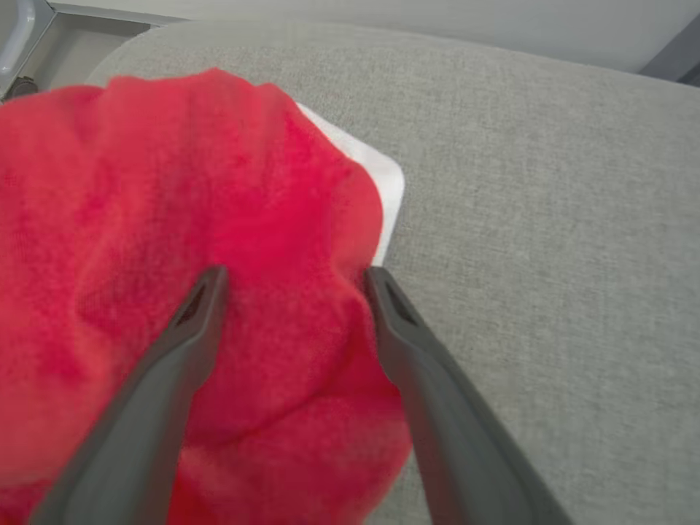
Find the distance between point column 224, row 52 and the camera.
About 0.200 m

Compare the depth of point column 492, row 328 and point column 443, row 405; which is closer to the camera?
Point column 443, row 405

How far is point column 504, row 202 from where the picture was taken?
About 0.161 m

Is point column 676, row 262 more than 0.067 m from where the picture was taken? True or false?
True

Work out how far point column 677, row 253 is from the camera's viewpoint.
About 0.152 m

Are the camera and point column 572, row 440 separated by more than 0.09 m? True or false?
True

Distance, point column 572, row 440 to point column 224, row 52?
About 0.250 m

